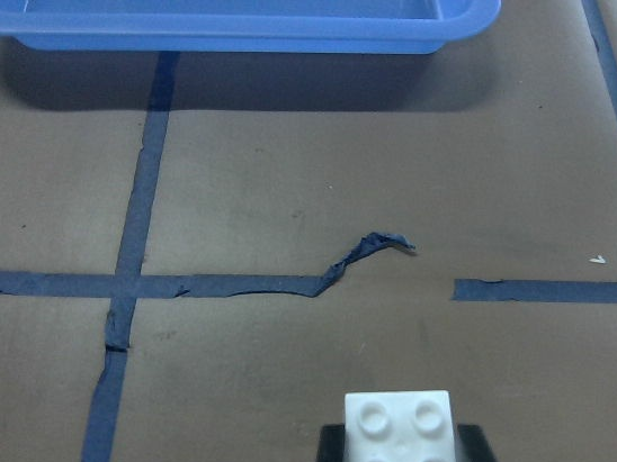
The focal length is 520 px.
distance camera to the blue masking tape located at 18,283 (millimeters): 209
